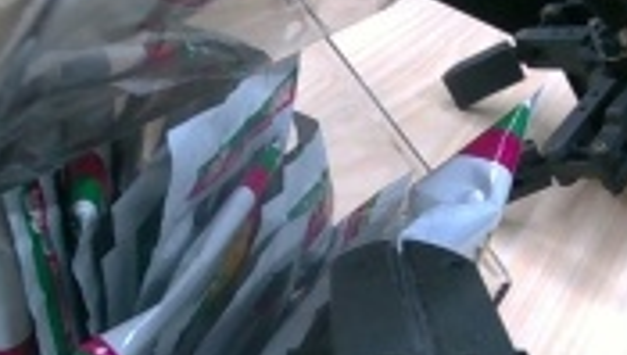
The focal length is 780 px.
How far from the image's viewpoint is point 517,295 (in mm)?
319

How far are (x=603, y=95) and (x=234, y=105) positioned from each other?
0.25 meters

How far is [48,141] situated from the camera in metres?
0.10

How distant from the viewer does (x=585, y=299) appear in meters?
0.33

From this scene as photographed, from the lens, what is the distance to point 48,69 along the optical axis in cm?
7.9

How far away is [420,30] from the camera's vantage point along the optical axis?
0.53 meters

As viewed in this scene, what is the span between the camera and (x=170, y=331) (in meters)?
0.12

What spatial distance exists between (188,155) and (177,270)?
0.064 feet

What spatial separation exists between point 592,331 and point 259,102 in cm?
21.6

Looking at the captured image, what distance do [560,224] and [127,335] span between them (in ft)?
0.97

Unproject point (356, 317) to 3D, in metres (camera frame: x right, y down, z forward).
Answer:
(0.005, 0.017, 0.091)

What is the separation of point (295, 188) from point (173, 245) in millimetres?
38

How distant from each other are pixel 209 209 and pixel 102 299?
25 mm

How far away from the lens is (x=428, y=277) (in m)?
0.11

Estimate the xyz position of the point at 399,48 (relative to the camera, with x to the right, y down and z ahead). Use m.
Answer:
(0.054, -0.080, 0.497)

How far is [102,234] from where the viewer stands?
0.13 meters

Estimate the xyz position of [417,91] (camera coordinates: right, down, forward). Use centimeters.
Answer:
(6.0, -4.9, 45.5)

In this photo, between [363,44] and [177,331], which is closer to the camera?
[177,331]

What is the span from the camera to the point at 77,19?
75 mm
